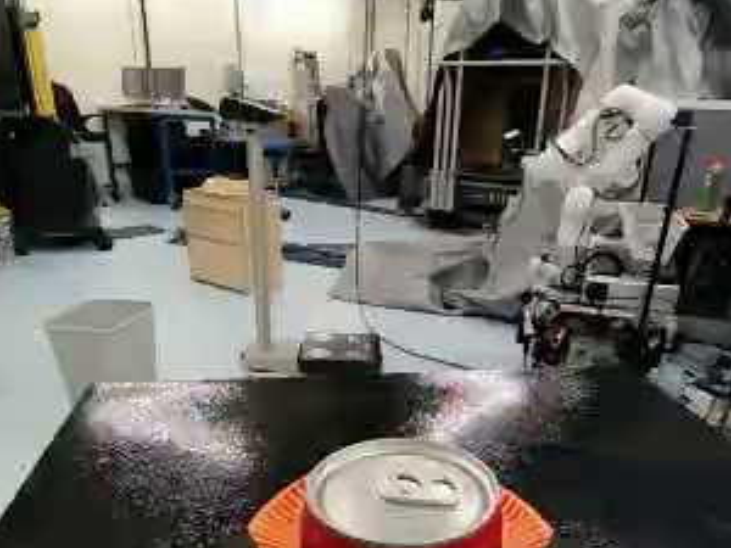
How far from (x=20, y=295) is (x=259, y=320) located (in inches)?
70.40

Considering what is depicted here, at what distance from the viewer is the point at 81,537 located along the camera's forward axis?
0.945ft

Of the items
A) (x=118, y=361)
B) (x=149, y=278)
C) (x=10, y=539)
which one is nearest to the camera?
(x=10, y=539)

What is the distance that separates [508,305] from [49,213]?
342.1 centimetres

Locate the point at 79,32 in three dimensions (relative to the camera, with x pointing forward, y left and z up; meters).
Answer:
(6.691, 2.833, 2.312)

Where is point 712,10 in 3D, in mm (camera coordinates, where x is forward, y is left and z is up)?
(3520, -1952, 1446)

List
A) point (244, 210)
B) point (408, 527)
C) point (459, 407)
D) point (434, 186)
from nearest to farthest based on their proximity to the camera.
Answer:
point (408, 527)
point (459, 407)
point (244, 210)
point (434, 186)

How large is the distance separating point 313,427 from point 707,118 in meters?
3.309

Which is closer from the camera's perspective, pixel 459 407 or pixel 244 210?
pixel 459 407

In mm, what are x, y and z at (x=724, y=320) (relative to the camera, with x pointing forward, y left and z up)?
(2773, -1768, -221)

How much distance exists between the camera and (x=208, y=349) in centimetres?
277.4

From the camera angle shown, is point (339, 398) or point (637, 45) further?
point (637, 45)

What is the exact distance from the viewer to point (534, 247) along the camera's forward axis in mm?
3159

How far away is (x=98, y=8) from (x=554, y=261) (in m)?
6.124

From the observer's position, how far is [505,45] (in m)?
5.239

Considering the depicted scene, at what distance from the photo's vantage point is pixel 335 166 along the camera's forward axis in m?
8.209

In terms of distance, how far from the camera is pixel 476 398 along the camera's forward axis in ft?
1.484

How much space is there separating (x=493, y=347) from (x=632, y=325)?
783 millimetres

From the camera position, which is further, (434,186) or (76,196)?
(434,186)

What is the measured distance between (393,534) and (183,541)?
19.3 centimetres

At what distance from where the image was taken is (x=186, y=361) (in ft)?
8.589

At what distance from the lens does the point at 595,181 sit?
7.249 feet

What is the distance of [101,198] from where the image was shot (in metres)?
6.822
